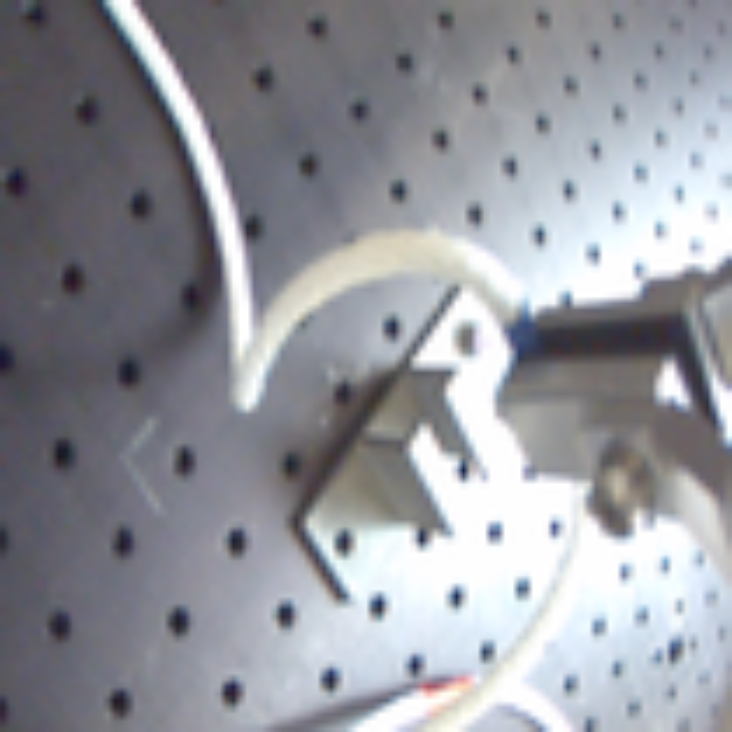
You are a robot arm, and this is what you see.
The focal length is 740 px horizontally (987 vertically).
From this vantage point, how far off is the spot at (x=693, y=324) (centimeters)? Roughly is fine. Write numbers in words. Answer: eleven centimetres
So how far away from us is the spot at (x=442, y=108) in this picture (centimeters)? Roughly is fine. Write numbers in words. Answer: twenty-five centimetres
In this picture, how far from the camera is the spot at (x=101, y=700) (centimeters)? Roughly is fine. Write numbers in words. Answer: nineteen centimetres
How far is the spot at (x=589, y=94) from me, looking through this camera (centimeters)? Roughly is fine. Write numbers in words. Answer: thirty centimetres
